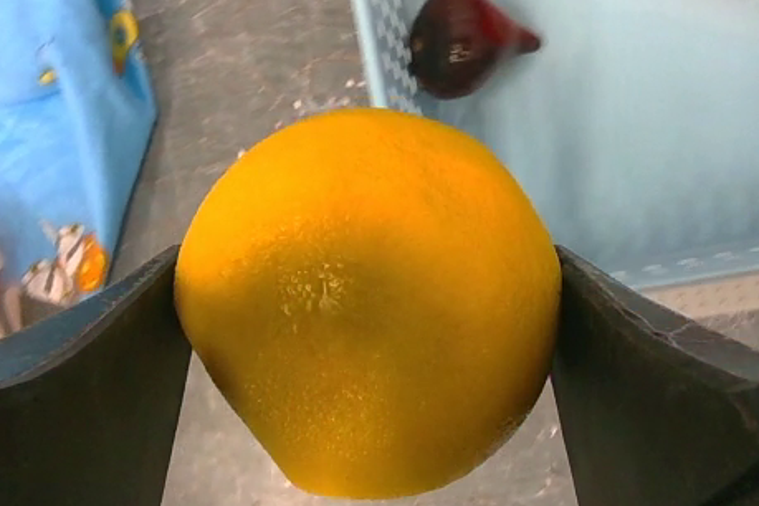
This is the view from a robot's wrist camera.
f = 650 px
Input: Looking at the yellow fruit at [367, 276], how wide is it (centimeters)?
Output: Around 6.4 centimeters
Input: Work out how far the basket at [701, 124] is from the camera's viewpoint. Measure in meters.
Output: Around 0.301 meters
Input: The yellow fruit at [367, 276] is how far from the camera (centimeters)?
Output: Around 10.5 centimeters
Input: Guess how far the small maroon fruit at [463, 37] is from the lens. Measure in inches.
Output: Around 11.4 inches
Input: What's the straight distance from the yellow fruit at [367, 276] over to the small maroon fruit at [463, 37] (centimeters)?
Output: Around 20.5 centimeters
